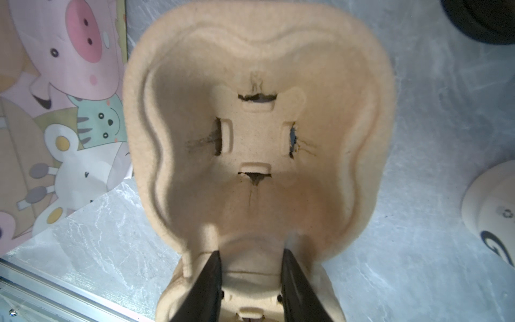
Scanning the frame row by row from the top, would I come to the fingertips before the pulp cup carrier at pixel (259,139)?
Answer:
Nope.
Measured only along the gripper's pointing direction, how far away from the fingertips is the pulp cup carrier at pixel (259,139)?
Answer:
4.5 centimeters along the approach axis.
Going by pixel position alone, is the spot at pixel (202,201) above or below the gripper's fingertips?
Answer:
In the photo, the spot at pixel (202,201) is above the gripper's fingertips.
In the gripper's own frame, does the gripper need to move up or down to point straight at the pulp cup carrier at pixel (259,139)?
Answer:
Move the gripper up.
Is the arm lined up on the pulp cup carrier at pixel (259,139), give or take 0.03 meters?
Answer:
Nope
